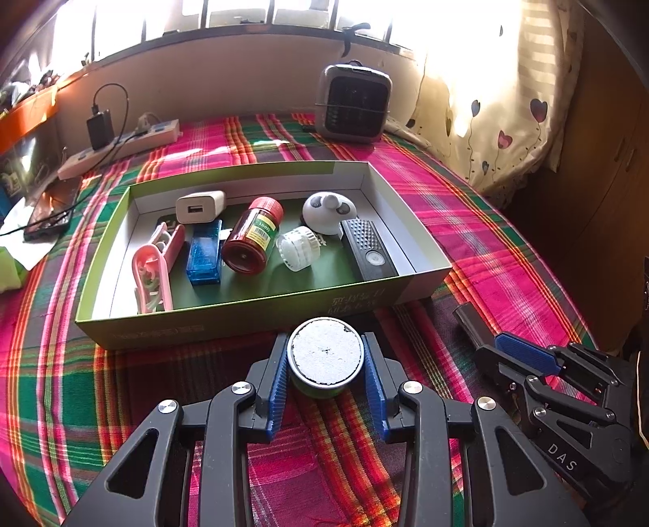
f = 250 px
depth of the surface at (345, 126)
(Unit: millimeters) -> I'd estimate 347 millimeters.
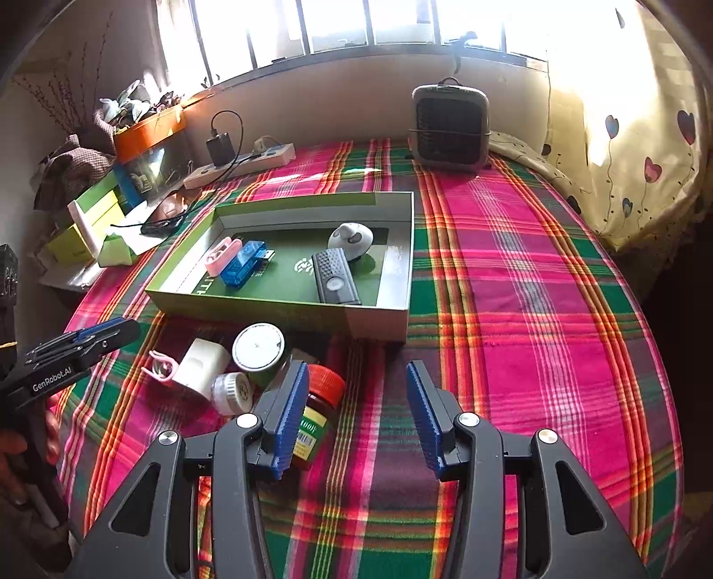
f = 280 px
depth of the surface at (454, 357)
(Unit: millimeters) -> I'd estimate 170 millimeters.
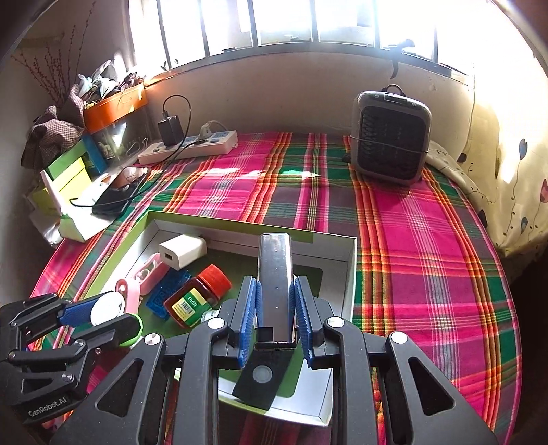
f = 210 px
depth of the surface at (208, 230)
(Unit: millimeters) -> I'd estimate 220 millimeters.
